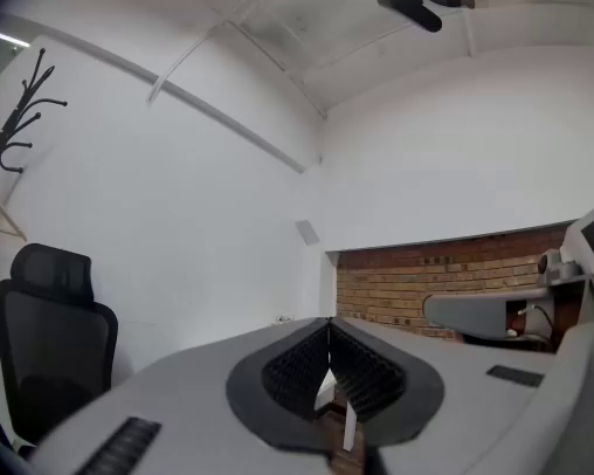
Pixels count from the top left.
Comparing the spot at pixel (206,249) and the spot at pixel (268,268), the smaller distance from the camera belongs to the spot at pixel (206,249).
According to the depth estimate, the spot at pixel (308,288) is 1.5 m from the camera.
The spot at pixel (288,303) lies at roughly 1.4 m from the camera.
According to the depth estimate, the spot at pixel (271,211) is 1.4 m from the camera.
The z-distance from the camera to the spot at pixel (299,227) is 1.5 m.
